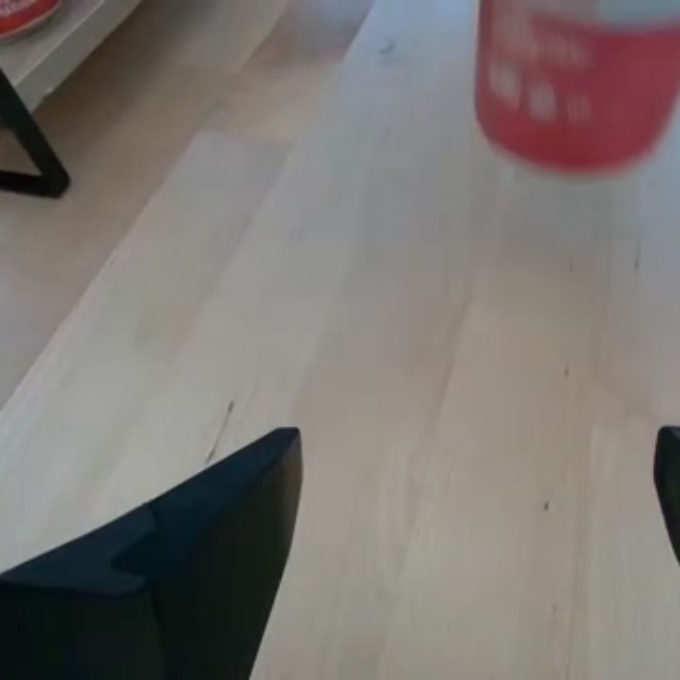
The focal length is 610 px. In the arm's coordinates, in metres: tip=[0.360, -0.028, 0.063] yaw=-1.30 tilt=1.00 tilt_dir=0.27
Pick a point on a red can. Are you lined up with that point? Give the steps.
Red can: pixel (586, 59)
Spot straight below the gripper: (450, 577)
Error right in the image ≈ 0.033 m
Error up in the image ≈ 0.095 m
Image right, in the arm's axes = (cos(yaw), sin(yaw)) = (cos(-1.30), sin(-1.30)) = (0.267, -0.964)
Image up, in the arm's axes = (-sin(yaw), cos(yaw)) = (0.964, 0.267)
Move = error right × image right + error up × image up = 0.033 × (0.267, -0.964) + 0.095 × (0.964, 0.267) = (0.100, -0.006) m
Target = tip + move = (0.360, -0.028) + (0.100, -0.006) = (0.460, -0.034) m
Distance to move = √(0.100² + (-0.006)²) = 0.100 m
Lined up (within 0.02 m)? 0.100 ≥ 0.02, so no
